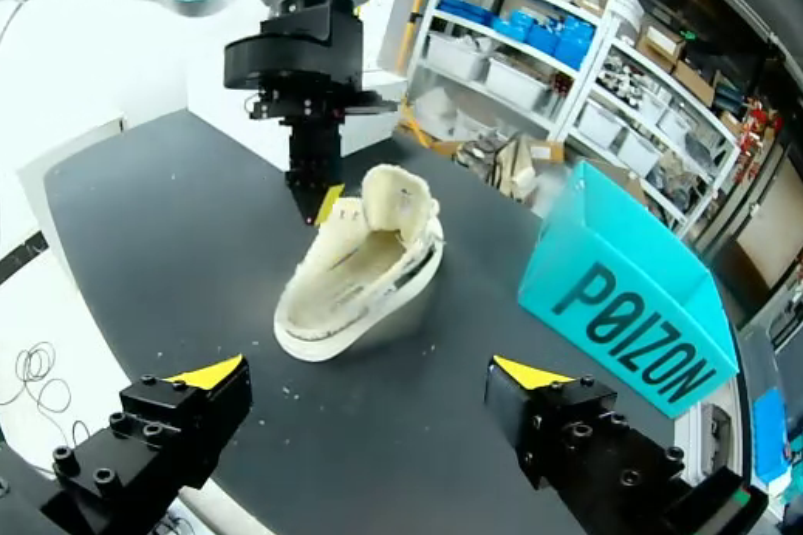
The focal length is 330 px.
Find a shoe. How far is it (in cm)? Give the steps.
Pixel: (375, 254)
Edge pixels: (306, 361), (422, 180)
Apparent size = √((422 − 306)² + (361 − 180)²) = 215 px
True size ≈ 21.4 cm
Distance from the camera = focal length × true size ÷ apparent size = 330 × 21.4 ÷ 215 = 32.8 cm
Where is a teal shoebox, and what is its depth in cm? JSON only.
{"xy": [611, 280], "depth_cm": 32.2}
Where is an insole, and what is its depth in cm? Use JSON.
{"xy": [316, 308], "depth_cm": 30.9}
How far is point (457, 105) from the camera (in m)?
2.297
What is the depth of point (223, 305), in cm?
32.4
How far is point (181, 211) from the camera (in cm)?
40.2
